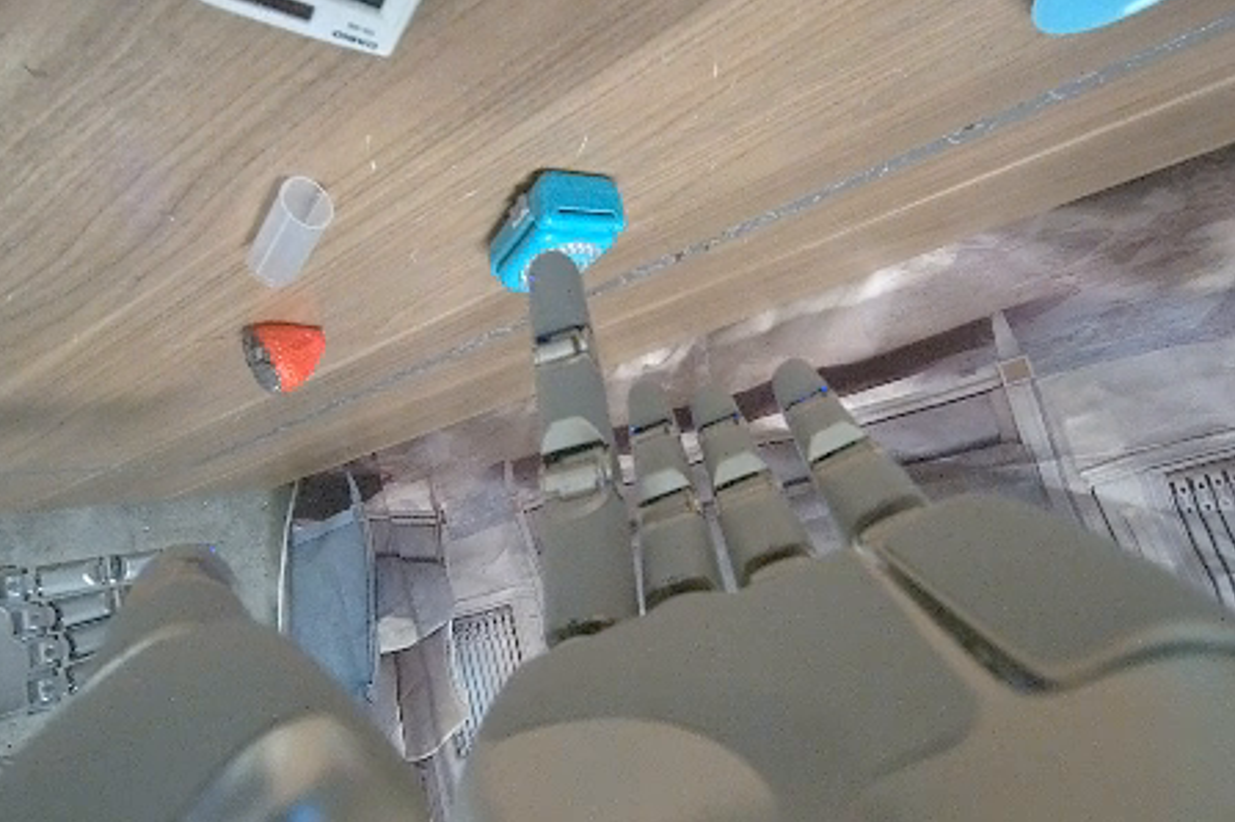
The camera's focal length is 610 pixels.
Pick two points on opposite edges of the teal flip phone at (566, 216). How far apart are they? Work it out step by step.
Physical size ≈ 8.0 cm
Endpoints: (487, 247), (621, 196)
Size in the image = √((621 − 487)² + (247 − 196)²) = 143 px
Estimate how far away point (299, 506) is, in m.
1.05
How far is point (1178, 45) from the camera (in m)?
0.34
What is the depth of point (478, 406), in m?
0.83
